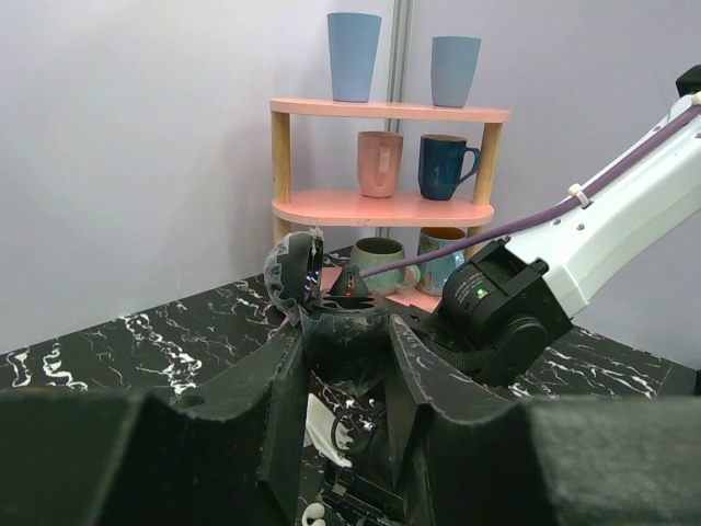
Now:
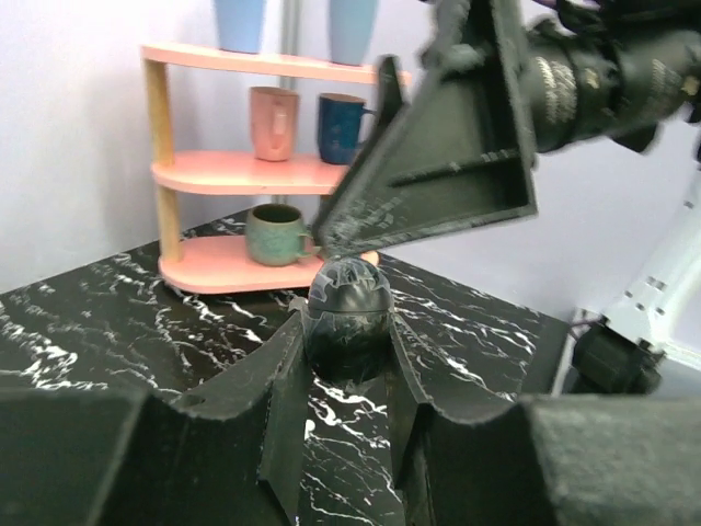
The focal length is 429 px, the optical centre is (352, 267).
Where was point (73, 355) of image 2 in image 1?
[199, 362]
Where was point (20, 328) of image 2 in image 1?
[160, 337]
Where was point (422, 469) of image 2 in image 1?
on the gripper
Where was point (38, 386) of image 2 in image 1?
[171, 384]
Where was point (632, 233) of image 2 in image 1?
out of view
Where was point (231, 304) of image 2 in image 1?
hidden
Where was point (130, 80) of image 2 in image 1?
[260, 129]
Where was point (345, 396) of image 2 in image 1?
hidden
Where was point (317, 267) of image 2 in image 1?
[415, 298]
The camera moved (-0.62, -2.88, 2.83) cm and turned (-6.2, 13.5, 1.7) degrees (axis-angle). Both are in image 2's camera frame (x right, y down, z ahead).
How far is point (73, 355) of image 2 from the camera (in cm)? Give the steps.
Match in image 1: (199, 362)
Lens distortion: small
With the camera's turn undone = (199, 362) rotated by (6.2, -13.5, -1.7) degrees = (79, 329)
Parallax in y = 329 - 355 = -26 px
Pixels from centre = 329 - 267 = 62 px
Depth = (focal length × move down - pixels from centre × move ahead) / parallax = (429 × (-2.88) - 62 × 2.83) / (-26) = (-1235.52 - 175.46) / (-26) = -1410.98 / (-26) = 54.3 cm
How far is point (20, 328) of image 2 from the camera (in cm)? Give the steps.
Match in image 1: (160, 337)
Lens distortion: small
With the camera's turn undone = (160, 337) rotated by (6.2, -13.5, -1.7) degrees = (27, 305)
Parallax in y = 305 - 328 = -23 px
Pixels from centre = 305 - 267 = 38 px
Depth = (focal length × move down - pixels from centre × move ahead) / parallax = (429 × (-2.88) - 38 × 2.83) / (-23) = (-1235.52 - 107.54) / (-23) = -1343.06 / (-23) = 58.4 cm
